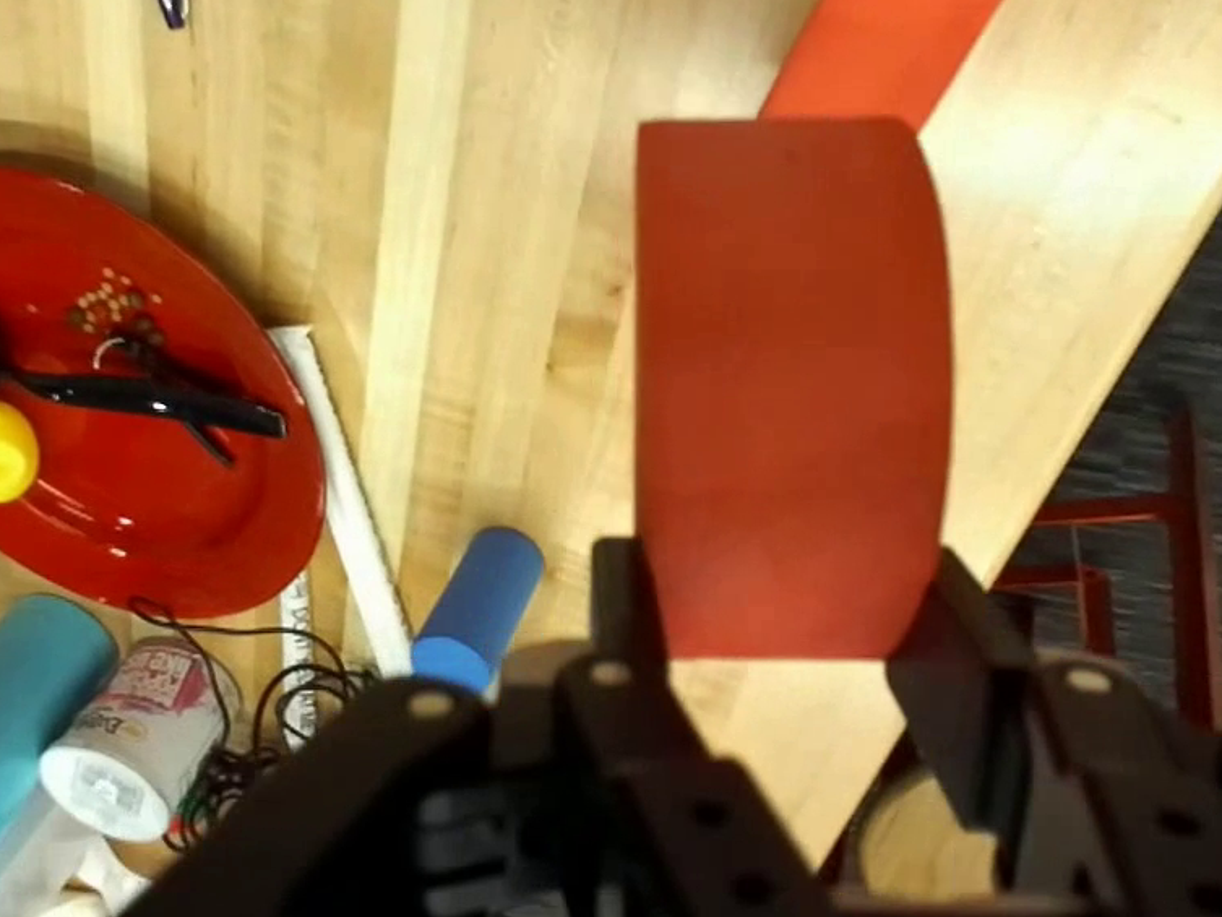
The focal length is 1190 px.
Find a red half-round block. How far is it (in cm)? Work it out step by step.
Position in the image: (794, 393)
Opposite edges: (793, 119), (793, 659)
Span in pixels = 659 - 119 = 540 px
Actual span ≈ 7.4 cm
Distance from the camera = focal length * actual span / span in pixels = 1190 * 7.4 / 540 = 16.3 cm
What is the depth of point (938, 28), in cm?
27.3
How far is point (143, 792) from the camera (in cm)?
65.0
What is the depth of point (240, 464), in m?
0.589
